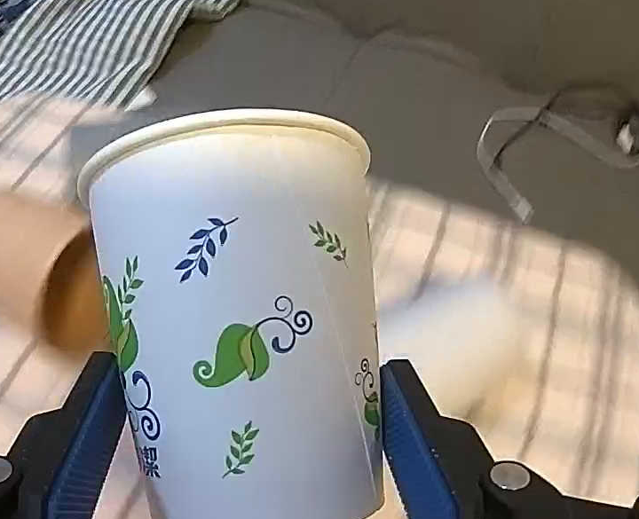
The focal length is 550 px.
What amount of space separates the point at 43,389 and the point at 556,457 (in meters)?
0.318

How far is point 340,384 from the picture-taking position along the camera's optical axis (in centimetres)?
9.9

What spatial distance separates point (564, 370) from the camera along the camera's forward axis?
1.132ft

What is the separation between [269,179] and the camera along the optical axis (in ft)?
0.308

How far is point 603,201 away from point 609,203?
0.037 feet

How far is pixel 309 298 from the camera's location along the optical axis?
96mm

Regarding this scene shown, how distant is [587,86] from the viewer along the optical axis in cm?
82.1

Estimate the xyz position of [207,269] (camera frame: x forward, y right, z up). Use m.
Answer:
(0.092, -0.019, -0.002)

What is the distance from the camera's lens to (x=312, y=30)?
866 mm

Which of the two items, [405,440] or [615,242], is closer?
[405,440]

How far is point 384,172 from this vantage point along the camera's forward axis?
708 mm

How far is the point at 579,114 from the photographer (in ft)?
2.713

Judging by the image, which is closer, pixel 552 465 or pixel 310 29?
pixel 552 465

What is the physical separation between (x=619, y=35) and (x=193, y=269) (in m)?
0.907

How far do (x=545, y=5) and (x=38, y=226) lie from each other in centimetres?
81.3

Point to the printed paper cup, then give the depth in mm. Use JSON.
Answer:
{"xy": [242, 329], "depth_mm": 92}

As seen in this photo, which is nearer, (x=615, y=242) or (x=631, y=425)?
(x=631, y=425)

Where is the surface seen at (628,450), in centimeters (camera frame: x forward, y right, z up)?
(31.5, 21.4, -13.1)
